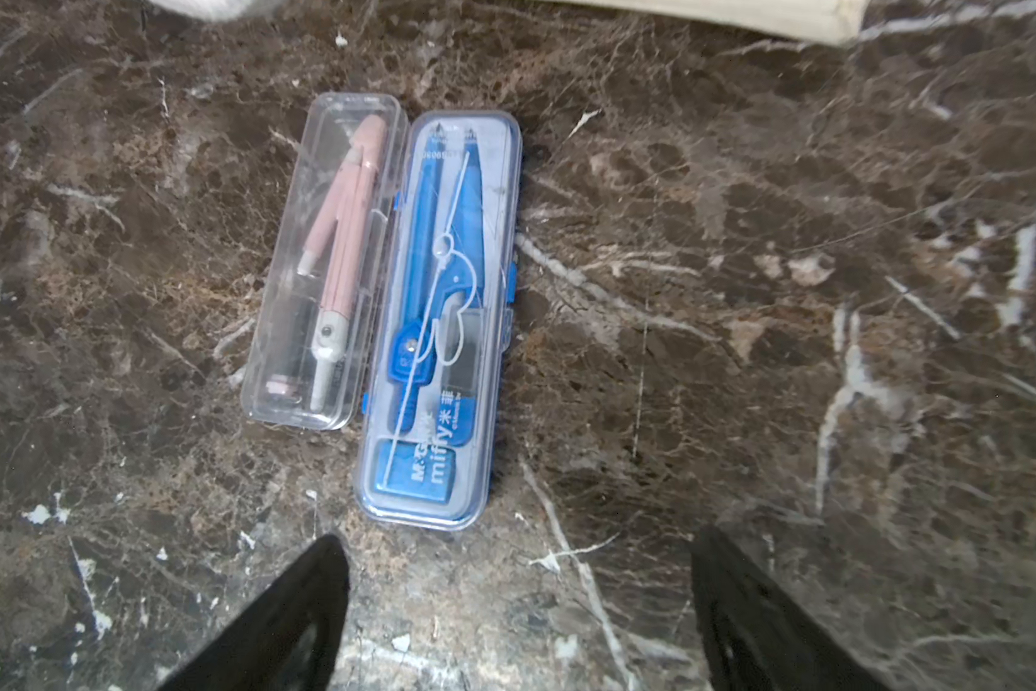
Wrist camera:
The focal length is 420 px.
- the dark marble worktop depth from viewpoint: 163 mm
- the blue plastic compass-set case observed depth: 163 mm
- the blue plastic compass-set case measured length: 157 mm
